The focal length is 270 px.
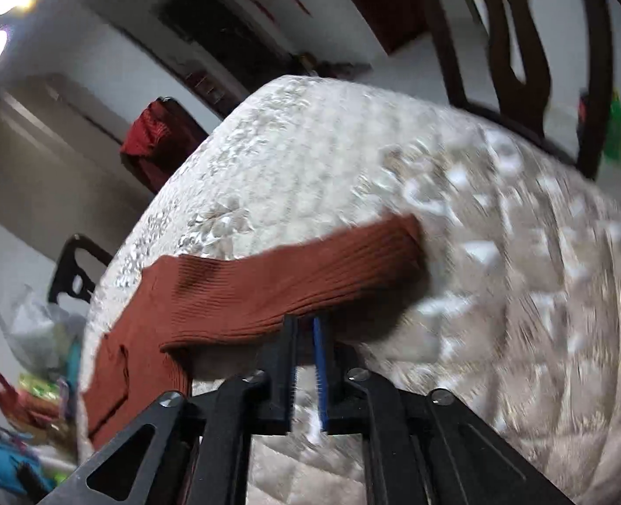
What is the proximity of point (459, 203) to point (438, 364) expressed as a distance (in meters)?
0.087

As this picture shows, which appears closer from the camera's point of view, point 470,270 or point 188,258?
point 470,270

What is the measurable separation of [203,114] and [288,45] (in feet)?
6.191

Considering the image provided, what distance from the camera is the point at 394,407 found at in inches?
2.53

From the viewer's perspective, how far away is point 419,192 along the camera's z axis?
15.3cm

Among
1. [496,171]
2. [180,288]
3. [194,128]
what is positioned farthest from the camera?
[194,128]

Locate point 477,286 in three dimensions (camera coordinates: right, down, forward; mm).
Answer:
(79, 16, 109)

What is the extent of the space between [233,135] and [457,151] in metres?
0.389

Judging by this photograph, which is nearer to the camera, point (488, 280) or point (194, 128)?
point (488, 280)

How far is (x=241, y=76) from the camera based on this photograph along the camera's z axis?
2740mm

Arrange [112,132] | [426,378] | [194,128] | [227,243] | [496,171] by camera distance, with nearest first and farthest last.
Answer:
[426,378], [496,171], [227,243], [194,128], [112,132]

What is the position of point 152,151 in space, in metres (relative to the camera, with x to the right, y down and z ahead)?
(-0.599, -0.386, 0.847)

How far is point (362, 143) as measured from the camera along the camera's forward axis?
20.7 centimetres

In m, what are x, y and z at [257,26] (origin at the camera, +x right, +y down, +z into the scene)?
(-0.623, -2.769, 2.379)

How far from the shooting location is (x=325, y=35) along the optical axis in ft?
6.403

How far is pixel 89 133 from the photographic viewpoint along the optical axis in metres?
0.900

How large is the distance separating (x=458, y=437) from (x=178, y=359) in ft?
0.711

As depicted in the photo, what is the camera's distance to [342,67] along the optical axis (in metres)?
2.150

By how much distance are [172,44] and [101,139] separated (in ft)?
6.916

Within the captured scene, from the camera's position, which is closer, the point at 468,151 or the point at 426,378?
the point at 426,378

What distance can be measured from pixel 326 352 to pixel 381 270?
0.162 ft

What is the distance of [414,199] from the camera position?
15.3 centimetres

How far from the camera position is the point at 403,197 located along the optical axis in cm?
15.9
